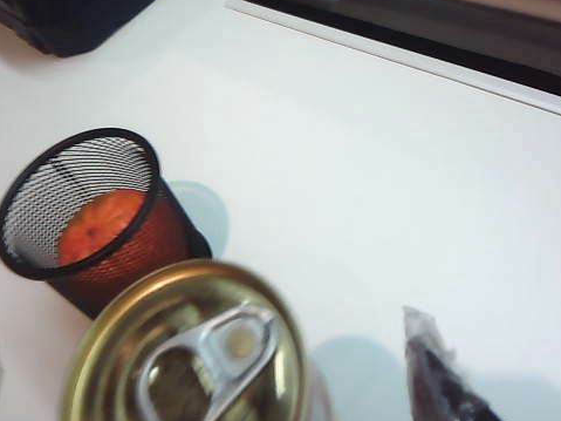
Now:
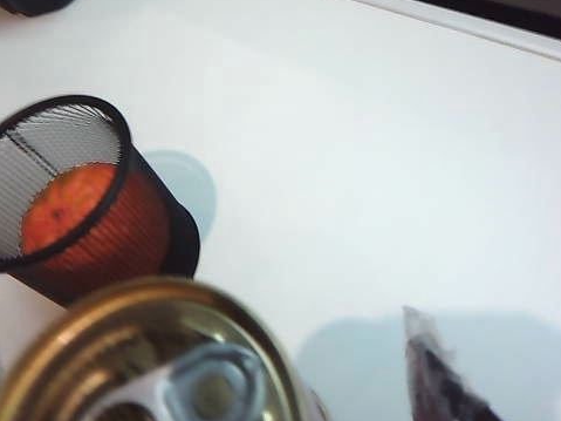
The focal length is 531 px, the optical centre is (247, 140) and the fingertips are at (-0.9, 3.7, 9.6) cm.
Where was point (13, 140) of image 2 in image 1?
[55, 166]
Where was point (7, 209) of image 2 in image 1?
[45, 227]
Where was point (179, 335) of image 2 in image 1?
[217, 302]
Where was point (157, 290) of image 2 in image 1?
[200, 268]
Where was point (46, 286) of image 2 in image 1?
[78, 295]
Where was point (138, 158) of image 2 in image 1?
[164, 186]
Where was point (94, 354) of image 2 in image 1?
[154, 310]
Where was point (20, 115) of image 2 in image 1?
[62, 145]
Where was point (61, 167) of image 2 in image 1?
[94, 192]
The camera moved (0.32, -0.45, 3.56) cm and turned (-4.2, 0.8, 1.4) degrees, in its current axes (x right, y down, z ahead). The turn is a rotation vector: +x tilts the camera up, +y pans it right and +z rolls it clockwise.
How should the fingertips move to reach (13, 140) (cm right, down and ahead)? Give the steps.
Same point in image 1: (55, 166)
Lens distortion: small
With the camera's turn undone = (55, 166) rotated by (4.2, -0.8, -1.4) degrees = (47, 132)
Disparity in x = 47 - 13 = 34 px
Pixels from centre = 47 - 247 = -200 px
Depth = (focal length × move right - pixels from centre × move ahead) / disparity = (531 × 0.32 - (-200) × 3.56) / 34 = (169.92 - (-712)) / 34 = 881.92 / 34 = 25.9 cm
Right of the camera = (x - centre x) × depth / focal length = (13 - 247) × 25.9 / 531 = -11.4 cm
Down from the camera = (y - centre y) × depth / focal length = (140 - 140) × 25.9 / 531 = 0.0 cm
Offset = (right, down, depth) - fingertips = (-11.4, 0.0, 25.9) - (-0.9, 3.7, 9.6) = (-10.5, -3.7, 16.3) cm
Would closing now pinch that exact spot? no
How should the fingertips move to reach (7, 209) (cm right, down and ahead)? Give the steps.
Same point in image 1: (45, 227)
Lens distortion: small
With the camera's turn undone = (45, 227) rotated by (4.2, -0.8, -1.4) degrees = (40, 193)
Disparity in x = 40 - 7 = 33 px
Pixels from centre = 40 - 247 = -207 px
Depth = (focal length × move right - pixels from centre × move ahead) / disparity = (531 × 0.32 - (-207) × 3.56) / 33 = (169.92 - (-736.92)) / 33 = 906.84 / 33 = 27.5 cm
Right of the camera = (x - centre x) × depth / focal length = (7 - 247) × 27.5 / 531 = -12.4 cm
Down from the camera = (y - centre y) × depth / focal length = (209 - 140) × 27.5 / 531 = 3.6 cm
Offset = (right, down, depth) - fingertips = (-12.4, 3.6, 27.5) - (-0.9, 3.7, 9.6) = (-11.5, -0.1, 17.9) cm
Would closing now pinch that exact spot? no
